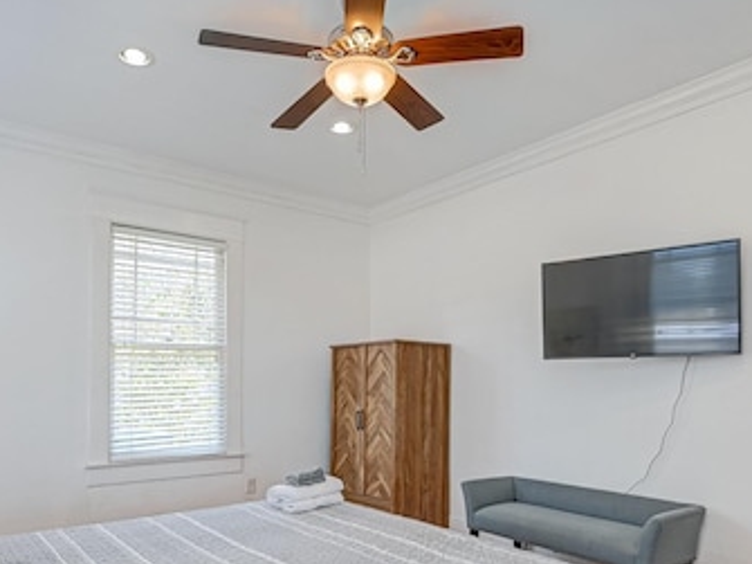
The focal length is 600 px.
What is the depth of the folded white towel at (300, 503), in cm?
274.6
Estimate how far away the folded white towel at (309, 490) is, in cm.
277.7
